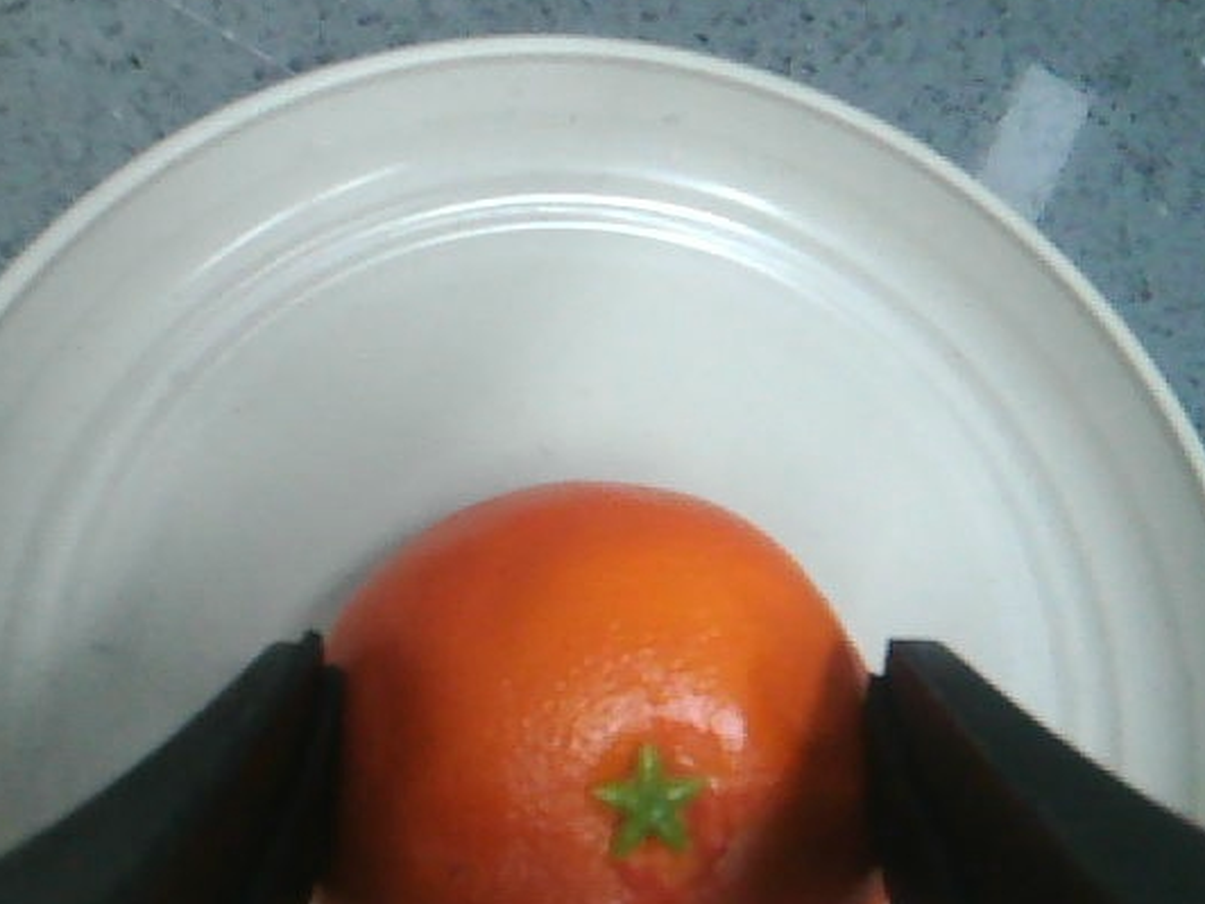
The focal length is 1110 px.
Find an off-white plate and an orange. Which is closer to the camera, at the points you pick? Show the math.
Off-white plate: pixel (438, 277), depth ≈ 18.6 cm
Orange: pixel (605, 850), depth ≈ 10.0 cm
Depths: 10.0 < 18.6
Answer: orange
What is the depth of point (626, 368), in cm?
18.9
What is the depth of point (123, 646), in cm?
16.2
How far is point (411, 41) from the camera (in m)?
0.209
